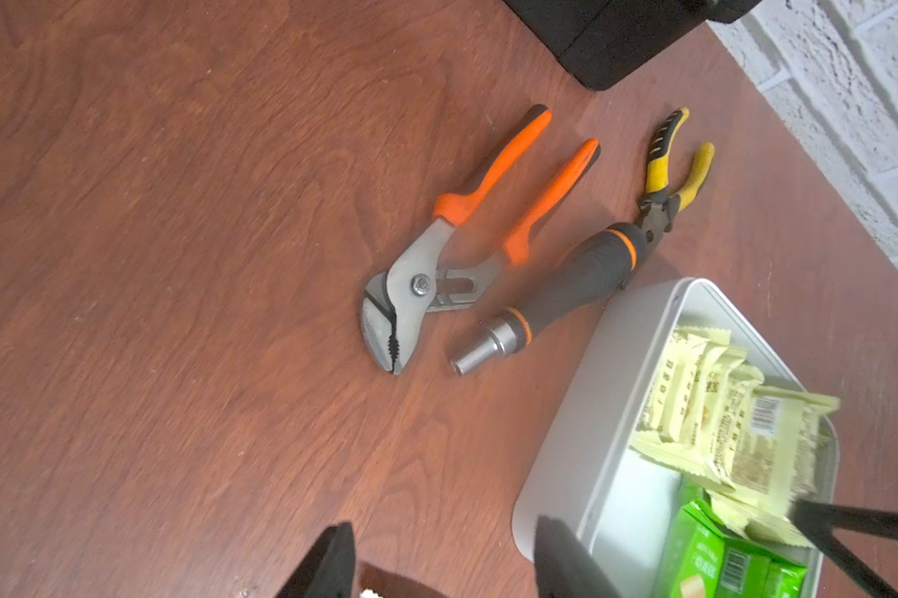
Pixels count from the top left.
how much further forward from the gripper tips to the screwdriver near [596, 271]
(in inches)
For the fingertips to be even with the screwdriver near [596, 271], the arm must advance 6.3 in.
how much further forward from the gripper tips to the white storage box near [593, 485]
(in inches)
For the fingertips to be even with the white storage box near [593, 485], the arm must advance 3.0 in.
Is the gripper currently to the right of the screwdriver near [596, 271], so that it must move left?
No.
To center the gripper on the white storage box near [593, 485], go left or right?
The white storage box near [593, 485] is positioned to the gripper's right.
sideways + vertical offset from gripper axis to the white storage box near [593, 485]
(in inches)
In the gripper's frame, pointing the fingers straight at the white storage box near [593, 485] calls for a shift of 2.8 in right and 3.0 in down.
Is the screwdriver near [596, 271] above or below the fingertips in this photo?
The screwdriver near [596, 271] appears above the fingertips in the photo.
